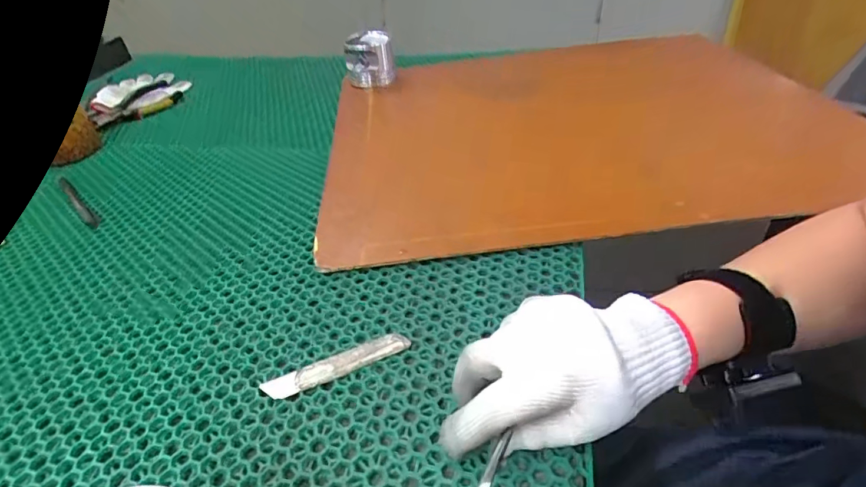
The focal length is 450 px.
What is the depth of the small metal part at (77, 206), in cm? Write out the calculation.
Edge pixels: (58, 179), (98, 227)
Actual span ≈ 7.2 cm
Span in the image = √((98 − 58)² + (227 − 179)²) = 62 px
Depth = focal length × actual span / span in the image = 450 × 7.2 / 62 = 52.3 cm
